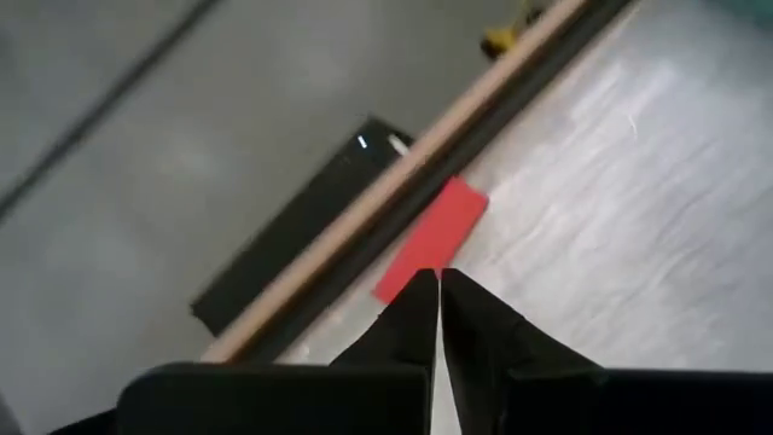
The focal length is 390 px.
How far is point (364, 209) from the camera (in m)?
0.270
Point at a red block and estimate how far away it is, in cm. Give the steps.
Pixel: (454, 210)
Edge pixels: (411, 232), (451, 259)
Size in the image = √((451 - 411)² + (259 - 232)²) = 48 px
Actual size ≈ 3.3 cm
Distance = focal length · actual size / size in the image = 390 · 3.3 / 48 = 26.8 cm
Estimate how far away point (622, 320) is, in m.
0.241
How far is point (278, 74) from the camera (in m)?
1.281
